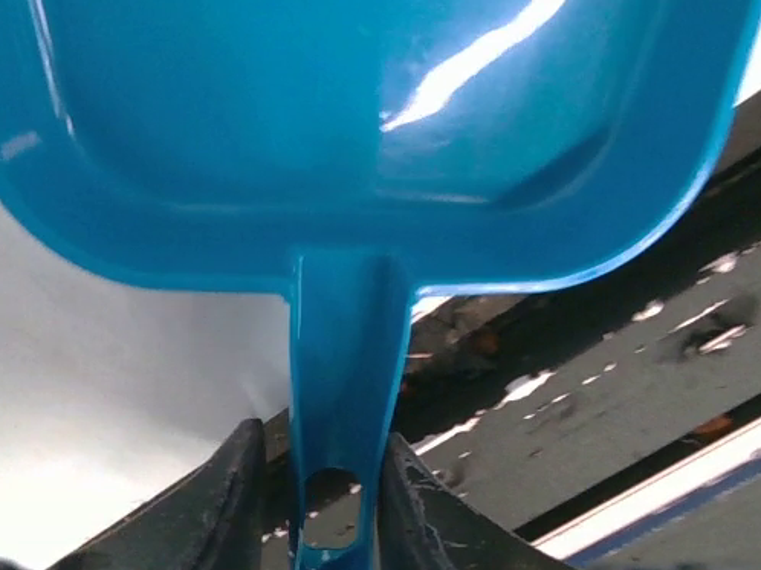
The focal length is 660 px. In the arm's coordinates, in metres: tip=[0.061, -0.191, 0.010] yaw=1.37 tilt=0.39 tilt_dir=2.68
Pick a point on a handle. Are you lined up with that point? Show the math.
Handle: pixel (353, 294)
Where the gripper would land: (320, 447)
Offset right in the picture ≈ 0.005 m
Offset up in the picture ≈ 0.043 m
Picture right, in the arm's axes = (cos(yaw), sin(yaw)) = (cos(1.37), sin(1.37)) = (0.199, 0.980)
Picture up, in the arm's axes = (-sin(yaw), cos(yaw)) = (-0.980, 0.199)
Move = offset right × picture right + offset up × picture up = 0.005 × (0.199, 0.980) + 0.043 × (-0.980, 0.199) = (-0.041, 0.013) m
New position = tip + move = (0.061, -0.191) + (-0.041, 0.013) = (0.020, -0.178) m
Distance to move = √((-0.041)² + 0.013²) = 0.043 m
Lined up (within 0.02 m)? 0.043 ≥ 0.02, so no
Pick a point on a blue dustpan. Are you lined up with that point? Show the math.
Blue dustpan: pixel (353, 156)
Where the gripper would land: (320, 447)
Offset right in the picture ≈ 0.006 m
Offset up in the picture ≈ 0.064 m
Picture right, in the arm's axes = (cos(yaw), sin(yaw)) = (cos(1.37), sin(1.37)) = (0.199, 0.980)
Picture up, in the arm's axes = (-sin(yaw), cos(yaw)) = (-0.980, 0.199)
Move = offset right × picture right + offset up × picture up = 0.006 × (0.199, 0.980) + 0.064 × (-0.980, 0.199) = (-0.062, 0.019) m
New position = tip + move = (0.061, -0.191) + (-0.062, 0.019) = (-0.001, -0.172) m
Distance to move = √((-0.062)² + 0.019²) = 0.065 m
Lined up (within 0.02 m)? 0.065 ≥ 0.02, so no
